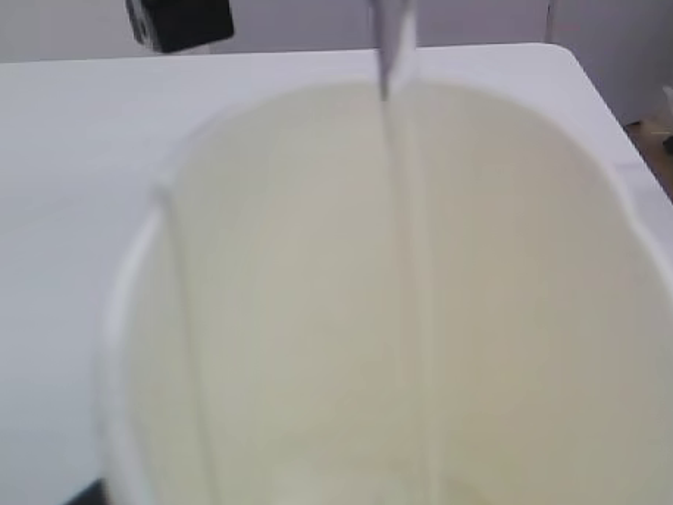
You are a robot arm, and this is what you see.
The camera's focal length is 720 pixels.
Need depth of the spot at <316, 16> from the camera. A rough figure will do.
I'd say 1529 mm.

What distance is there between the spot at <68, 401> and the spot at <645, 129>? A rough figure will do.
They're about 1909 mm apart.

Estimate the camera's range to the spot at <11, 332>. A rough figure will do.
The spot at <11, 332> sits about 321 mm away.

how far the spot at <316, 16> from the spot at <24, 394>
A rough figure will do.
Best guess: 1361 mm.

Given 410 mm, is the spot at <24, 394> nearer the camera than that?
Yes.

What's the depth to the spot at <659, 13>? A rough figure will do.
Maybe 1643 mm.

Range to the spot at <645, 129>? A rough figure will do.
It's about 1905 mm away.

